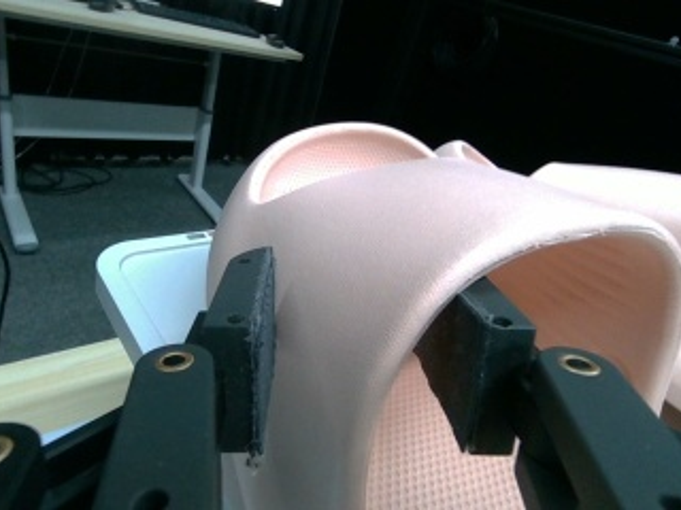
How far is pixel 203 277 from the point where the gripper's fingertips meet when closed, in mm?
113

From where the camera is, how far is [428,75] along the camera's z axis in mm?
1591

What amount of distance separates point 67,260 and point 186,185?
2.493ft

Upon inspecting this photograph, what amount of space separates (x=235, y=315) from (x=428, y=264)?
0.033 metres

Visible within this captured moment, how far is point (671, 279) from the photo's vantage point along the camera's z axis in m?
0.113

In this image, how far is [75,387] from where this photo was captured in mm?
352

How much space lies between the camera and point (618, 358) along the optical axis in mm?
140

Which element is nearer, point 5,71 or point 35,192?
point 5,71

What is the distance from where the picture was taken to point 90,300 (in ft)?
4.377

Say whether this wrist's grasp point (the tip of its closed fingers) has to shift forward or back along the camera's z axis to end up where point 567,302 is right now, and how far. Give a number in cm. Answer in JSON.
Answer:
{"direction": "forward", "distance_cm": 3.1}

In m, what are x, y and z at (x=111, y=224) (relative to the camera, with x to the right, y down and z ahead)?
(-0.874, -0.118, 1.692)

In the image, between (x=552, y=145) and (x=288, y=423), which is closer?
(x=288, y=423)

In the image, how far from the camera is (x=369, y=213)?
93 mm

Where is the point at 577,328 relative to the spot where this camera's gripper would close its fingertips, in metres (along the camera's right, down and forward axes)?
(0.070, 0.016, 0.033)

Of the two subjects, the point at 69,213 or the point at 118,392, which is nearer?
the point at 118,392

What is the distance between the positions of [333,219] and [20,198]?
190.9 centimetres

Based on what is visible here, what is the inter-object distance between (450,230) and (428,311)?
0.051ft

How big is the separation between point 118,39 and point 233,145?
2.592 ft

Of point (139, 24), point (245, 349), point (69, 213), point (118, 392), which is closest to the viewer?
point (245, 349)

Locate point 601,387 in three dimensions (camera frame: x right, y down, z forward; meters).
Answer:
(0.035, 0.018, 0.065)

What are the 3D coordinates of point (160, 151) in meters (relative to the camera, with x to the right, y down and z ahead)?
(-0.905, -0.519, 2.247)

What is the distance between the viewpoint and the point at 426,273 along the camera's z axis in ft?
0.251

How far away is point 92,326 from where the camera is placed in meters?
1.256

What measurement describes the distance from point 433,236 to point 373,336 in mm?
20

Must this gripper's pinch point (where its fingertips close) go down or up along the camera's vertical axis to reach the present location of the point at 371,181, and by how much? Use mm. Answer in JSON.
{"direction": "up", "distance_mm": 23}

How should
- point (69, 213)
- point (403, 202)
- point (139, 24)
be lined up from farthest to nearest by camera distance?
point (69, 213) → point (139, 24) → point (403, 202)

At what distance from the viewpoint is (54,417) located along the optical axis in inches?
12.85
